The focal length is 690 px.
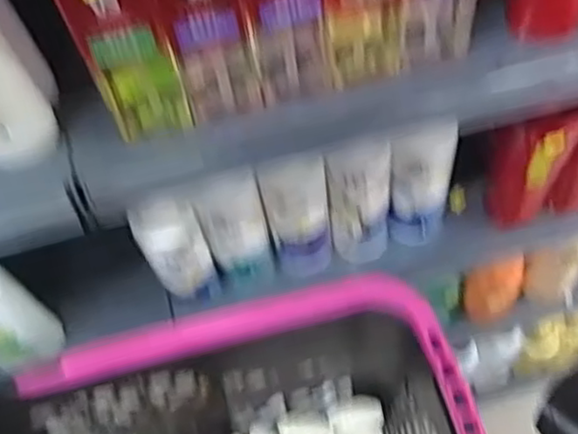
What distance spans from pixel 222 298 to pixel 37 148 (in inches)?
14.15

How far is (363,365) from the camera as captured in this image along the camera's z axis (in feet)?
2.961

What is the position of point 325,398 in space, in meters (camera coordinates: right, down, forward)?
(0.052, 0.262, 0.974)

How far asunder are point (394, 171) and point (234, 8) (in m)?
0.339

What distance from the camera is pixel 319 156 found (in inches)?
29.78

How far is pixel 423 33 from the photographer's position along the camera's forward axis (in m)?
0.606

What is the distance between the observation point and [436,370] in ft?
2.320

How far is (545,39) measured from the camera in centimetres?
61.5

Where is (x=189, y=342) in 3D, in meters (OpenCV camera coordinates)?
(-0.113, 0.145, 0.789)

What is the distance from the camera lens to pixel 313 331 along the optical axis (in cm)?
100.2

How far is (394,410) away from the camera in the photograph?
933 mm

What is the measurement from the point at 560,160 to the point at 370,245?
262 mm

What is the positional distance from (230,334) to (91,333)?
0.266m

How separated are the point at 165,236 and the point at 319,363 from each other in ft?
1.162

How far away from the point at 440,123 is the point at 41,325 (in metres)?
0.514

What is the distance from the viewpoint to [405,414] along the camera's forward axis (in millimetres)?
883

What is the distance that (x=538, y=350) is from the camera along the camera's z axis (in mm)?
1324

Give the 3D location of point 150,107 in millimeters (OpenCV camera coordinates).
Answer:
(-114, -89, 600)
